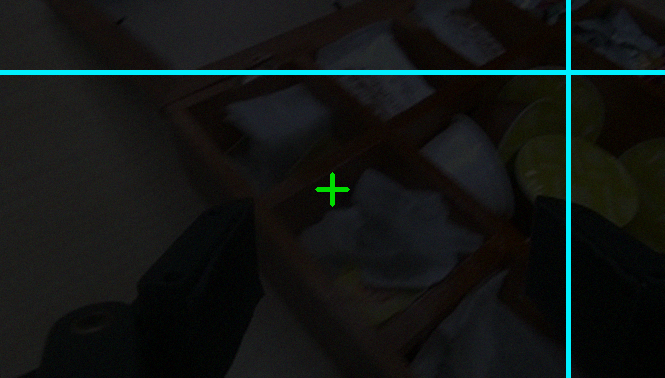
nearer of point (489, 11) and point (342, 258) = point (342, 258)
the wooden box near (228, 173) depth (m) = 0.16
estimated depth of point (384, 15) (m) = 0.23
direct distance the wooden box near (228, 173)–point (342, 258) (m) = 0.05
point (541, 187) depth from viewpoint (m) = 0.18
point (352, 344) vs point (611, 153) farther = point (611, 153)
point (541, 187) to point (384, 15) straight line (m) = 0.12
